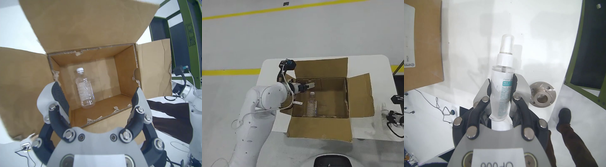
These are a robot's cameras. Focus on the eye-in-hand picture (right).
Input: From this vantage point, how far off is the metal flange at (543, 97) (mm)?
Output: 153 millimeters or so.
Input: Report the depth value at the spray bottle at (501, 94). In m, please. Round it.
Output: Looks like 0.11 meters.
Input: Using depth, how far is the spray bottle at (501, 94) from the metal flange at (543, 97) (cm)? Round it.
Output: About 9 centimeters, straight-line.
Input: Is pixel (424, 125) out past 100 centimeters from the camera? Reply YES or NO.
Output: YES.
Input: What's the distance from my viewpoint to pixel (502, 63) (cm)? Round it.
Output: Depth: 11 centimeters.
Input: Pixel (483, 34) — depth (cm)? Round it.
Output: Around 17 centimeters.
